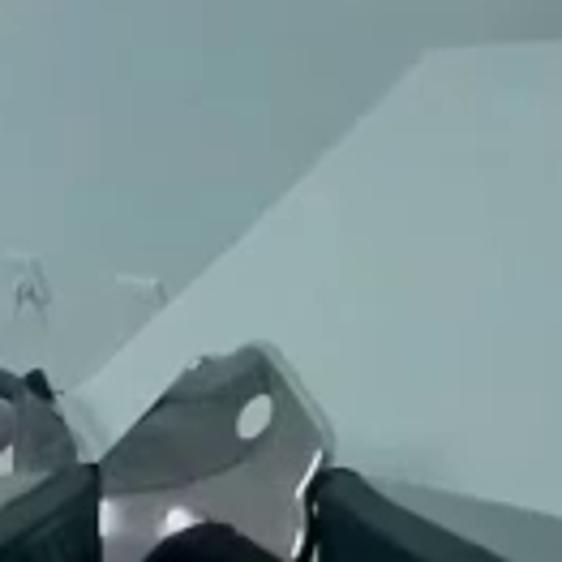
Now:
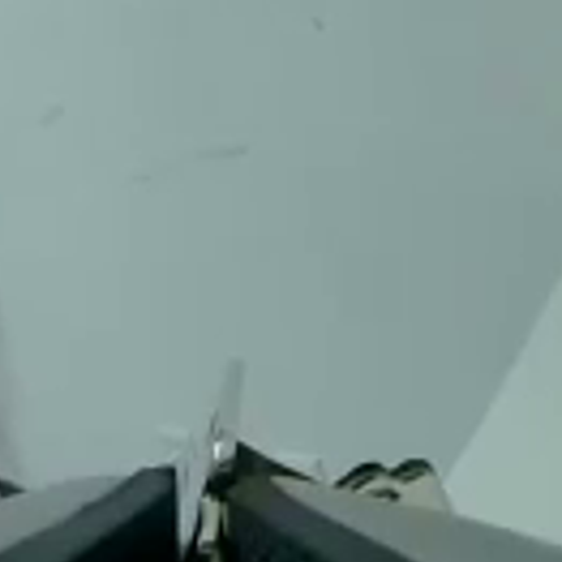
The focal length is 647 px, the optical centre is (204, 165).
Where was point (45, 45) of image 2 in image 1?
out of view
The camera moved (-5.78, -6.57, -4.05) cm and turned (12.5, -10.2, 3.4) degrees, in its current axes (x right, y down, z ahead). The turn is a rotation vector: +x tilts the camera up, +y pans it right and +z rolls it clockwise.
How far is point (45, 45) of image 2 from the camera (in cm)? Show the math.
In image 1: out of view, so can't triangulate
Estimated depth ≈ 105.4 cm
